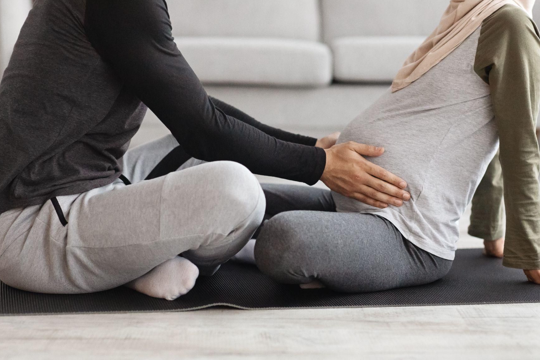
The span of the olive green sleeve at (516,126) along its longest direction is 0.52 metres.
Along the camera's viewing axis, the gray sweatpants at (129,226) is 1.76 metres out.
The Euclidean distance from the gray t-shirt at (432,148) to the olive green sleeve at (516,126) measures 0.17 metres.
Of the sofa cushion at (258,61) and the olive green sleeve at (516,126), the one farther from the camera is the sofa cushion.
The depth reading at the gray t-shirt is 1.89 metres.
